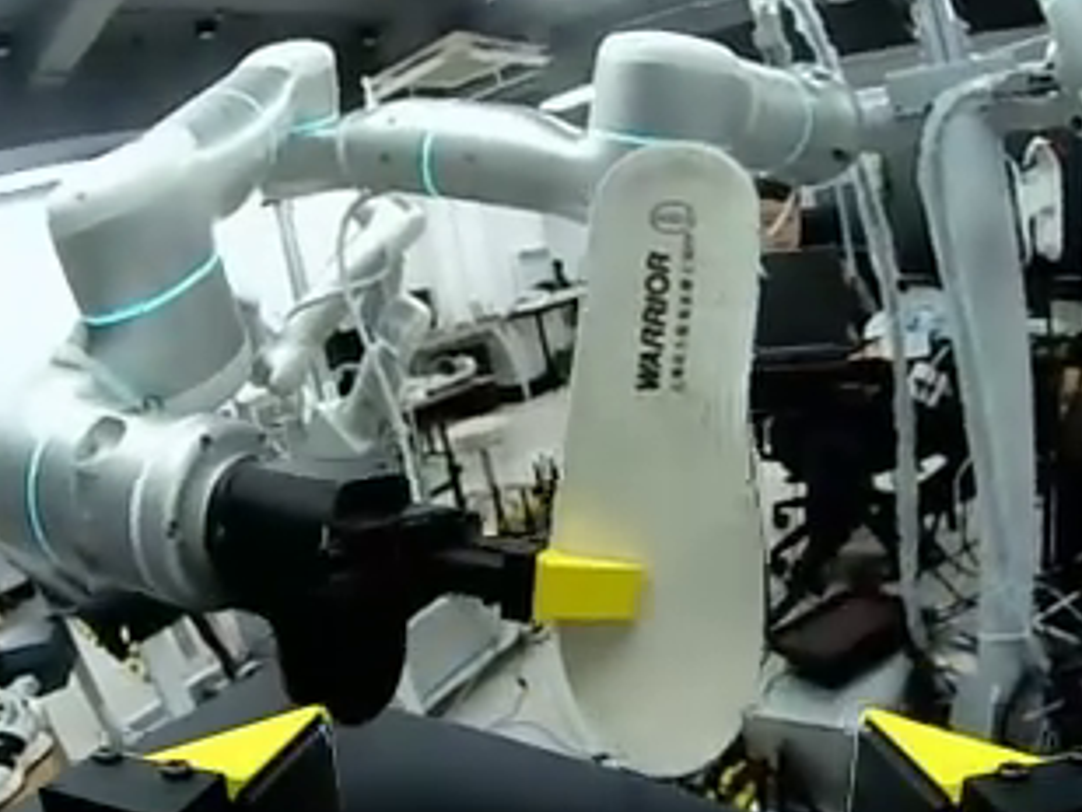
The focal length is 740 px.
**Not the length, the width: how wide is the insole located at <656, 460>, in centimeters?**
around 7.1cm

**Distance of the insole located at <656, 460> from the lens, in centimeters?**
around 27.7cm

